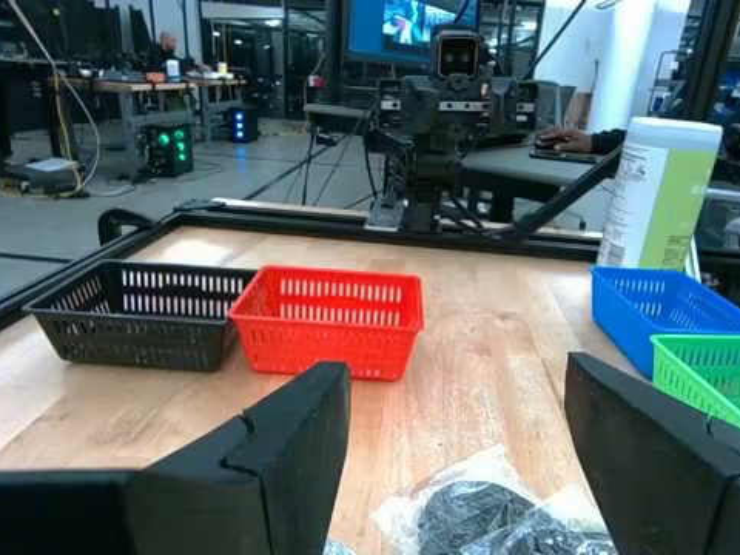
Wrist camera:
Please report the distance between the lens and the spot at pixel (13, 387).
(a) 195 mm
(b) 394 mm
(b) 394 mm

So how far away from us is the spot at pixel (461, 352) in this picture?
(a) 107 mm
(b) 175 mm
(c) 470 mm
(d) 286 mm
(c) 470 mm

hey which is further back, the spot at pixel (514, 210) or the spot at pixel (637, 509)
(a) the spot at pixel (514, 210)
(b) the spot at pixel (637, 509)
(a) the spot at pixel (514, 210)

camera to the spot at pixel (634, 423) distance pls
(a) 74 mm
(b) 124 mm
(a) 74 mm

